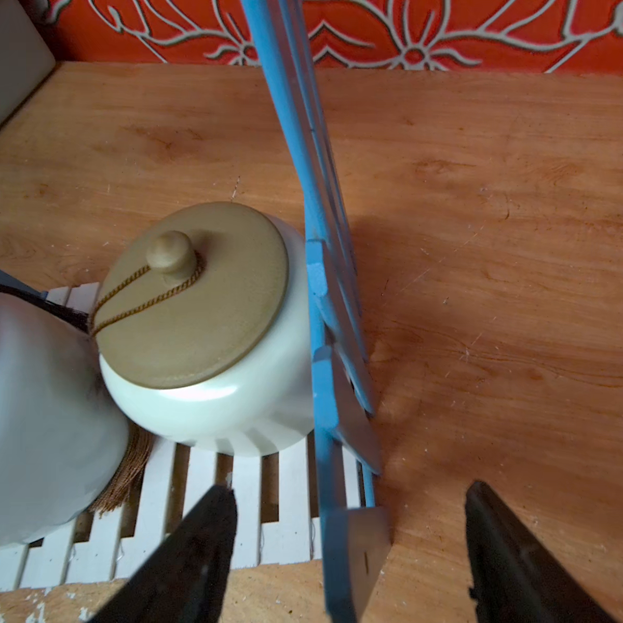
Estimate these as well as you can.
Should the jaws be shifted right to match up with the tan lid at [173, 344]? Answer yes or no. no
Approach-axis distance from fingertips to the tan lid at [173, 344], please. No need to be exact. 7 centimetres
